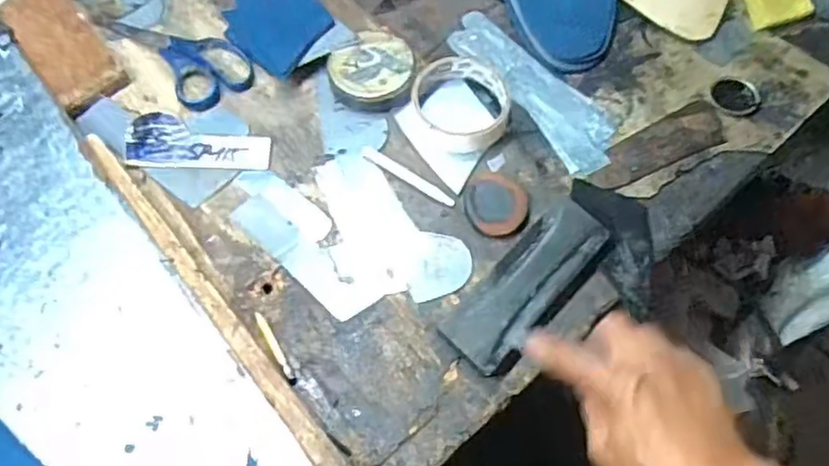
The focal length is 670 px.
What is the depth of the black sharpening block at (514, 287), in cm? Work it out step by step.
Edge pixels: (594, 218), (465, 358)
True size ≈ 14.4 cm
Apparent size = √((594 - 465)² + (358 - 218)²) = 190 px
Depth = focal length · true size / apparent size = 670 · 14.4 / 190 = 50.8 cm
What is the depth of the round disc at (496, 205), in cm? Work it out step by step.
Edge pixels: (463, 204), (529, 204)
True size ≈ 5.3 cm
Apparent size = 529 - 463 = 66 px
Depth = focal length · true size / apparent size = 670 · 5.3 / 66 = 53.8 cm
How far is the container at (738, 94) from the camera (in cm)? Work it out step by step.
Edge pixels: (710, 96), (761, 96)
True size ≈ 4.6 cm
Apparent size = 761 - 710 = 51 px
Depth = focal length · true size / apparent size = 670 · 4.6 / 51 = 60.4 cm
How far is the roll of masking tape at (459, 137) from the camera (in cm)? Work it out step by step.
Edge pixels: (411, 102), (510, 102)
True size ≈ 8.6 cm
Apparent size = 510 - 411 = 99 px
Depth = focal length · true size / apparent size = 670 · 8.6 / 99 = 58.2 cm
